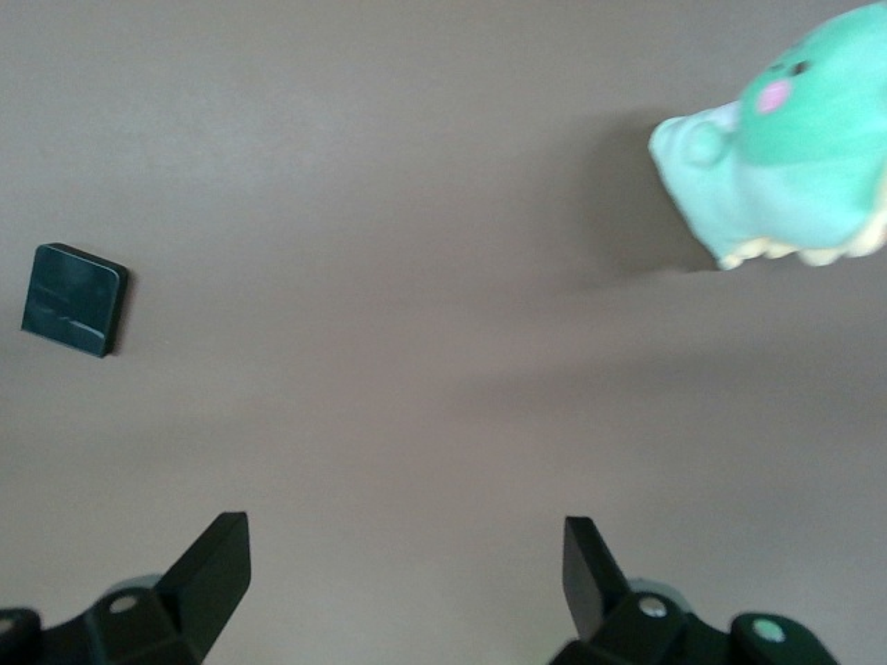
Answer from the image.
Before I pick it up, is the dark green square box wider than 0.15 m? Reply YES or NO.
NO
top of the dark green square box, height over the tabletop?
Approx. 0.017 m
